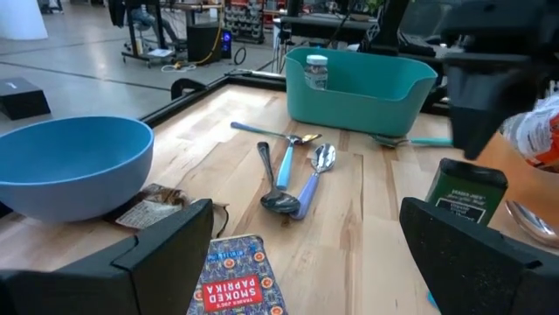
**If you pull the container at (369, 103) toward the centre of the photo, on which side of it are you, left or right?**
Left

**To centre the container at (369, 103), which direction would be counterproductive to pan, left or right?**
Left

